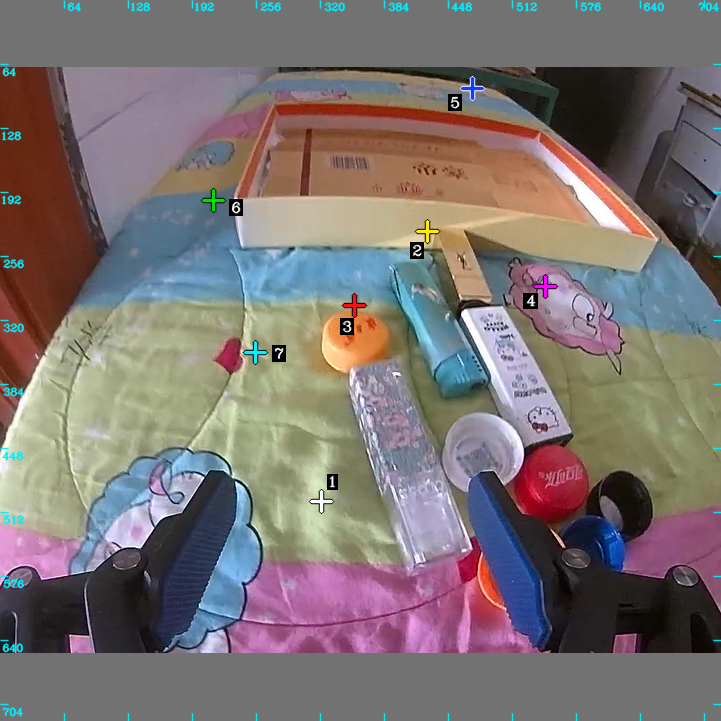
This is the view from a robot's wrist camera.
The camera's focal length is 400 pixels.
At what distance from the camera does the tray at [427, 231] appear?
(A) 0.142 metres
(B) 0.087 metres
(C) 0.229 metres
C

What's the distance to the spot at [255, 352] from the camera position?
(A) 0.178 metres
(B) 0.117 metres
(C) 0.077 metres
A

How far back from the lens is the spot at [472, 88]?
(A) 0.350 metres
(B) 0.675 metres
B

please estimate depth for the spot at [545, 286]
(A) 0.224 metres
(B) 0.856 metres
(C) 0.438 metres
A

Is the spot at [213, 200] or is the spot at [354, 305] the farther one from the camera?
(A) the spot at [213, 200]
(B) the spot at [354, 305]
A

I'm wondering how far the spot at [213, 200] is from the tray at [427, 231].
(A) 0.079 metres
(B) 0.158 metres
B

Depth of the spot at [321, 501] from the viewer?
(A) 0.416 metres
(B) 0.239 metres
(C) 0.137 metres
C

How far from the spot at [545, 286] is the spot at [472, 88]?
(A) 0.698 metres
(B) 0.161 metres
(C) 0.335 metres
A

